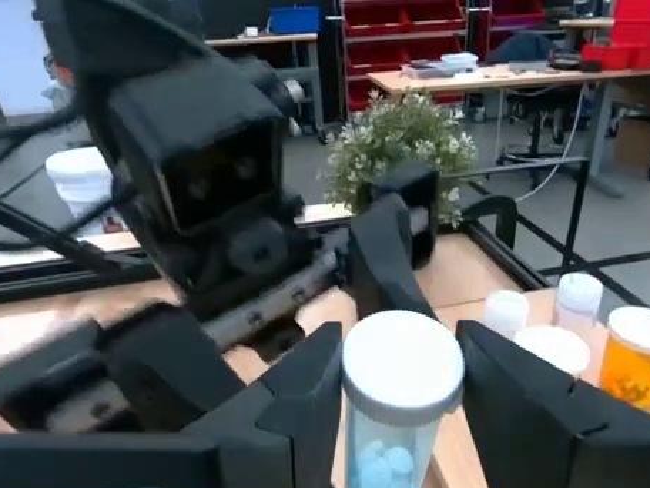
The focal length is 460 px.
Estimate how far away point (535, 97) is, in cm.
283.6
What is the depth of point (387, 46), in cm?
359.2
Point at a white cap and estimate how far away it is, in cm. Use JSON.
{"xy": [402, 361], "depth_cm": 9.8}
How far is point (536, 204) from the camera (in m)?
2.77
